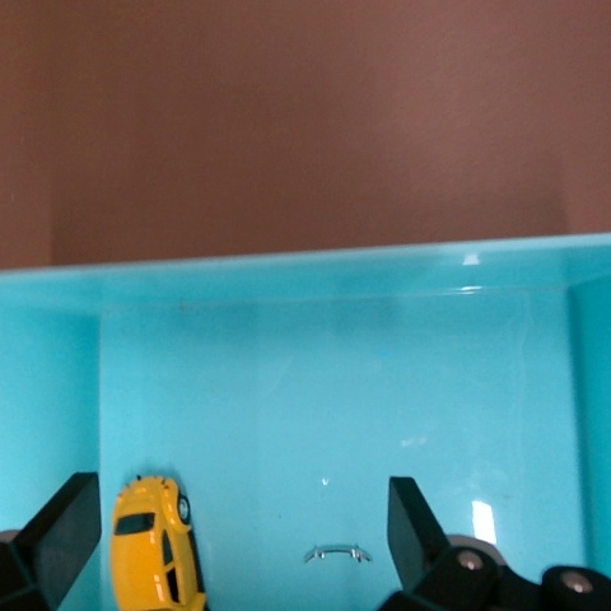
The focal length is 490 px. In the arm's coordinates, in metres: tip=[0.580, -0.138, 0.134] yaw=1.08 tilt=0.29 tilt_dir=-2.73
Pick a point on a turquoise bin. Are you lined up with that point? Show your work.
Turquoise bin: at (315, 262)
Going straight down, the gripper lands at: (312, 419)
Offset right in the image ≈ 0.014 m
Offset up in the image ≈ 0.084 m
Image right, in the arm's axes = (cos(yaw), sin(yaw)) = (cos(1.08), sin(1.08)) = (0.471, 0.882)
Image up, in the arm's axes = (-sin(yaw), cos(yaw)) = (-0.882, 0.471)
Move = offset right × image right + offset up × image up = 0.014 × (0.471, 0.882) + 0.084 × (-0.882, 0.471) = (-0.067, 0.052) m
Target = tip + move = (0.580, -0.138) + (-0.067, 0.052) = (0.513, -0.086) m
Distance to move = √((-0.067)² + 0.052²) = 0.085 m
Lined up (within 0.02 m)? 0.085 ≥ 0.02, so no
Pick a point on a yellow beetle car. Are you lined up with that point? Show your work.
Yellow beetle car: at (157, 550)
Going straight down, the gripper lands at: (312, 419)
Offset right in the image ≈ -0.085 m
Offset up in the image ≈ -0.072 m
Image right, in the arm's axes = (cos(yaw), sin(yaw)) = (cos(1.08), sin(1.08)) = (0.471, 0.882)
Image up, in the arm's axes = (-sin(yaw), cos(yaw)) = (-0.882, 0.471)
Move = offset right × image right + offset up × image up = -0.085 × (0.471, 0.882) + (-0.072) × (-0.882, 0.471) = (0.023, -0.109) m
Target = tip + move = (0.580, -0.138) + (0.023, -0.109) = (0.603, -0.247) m
Distance to move = √(0.023² + (-0.109)²) = 0.111 m
Lined up (within 0.02 m)? 0.111 ≥ 0.02, so no
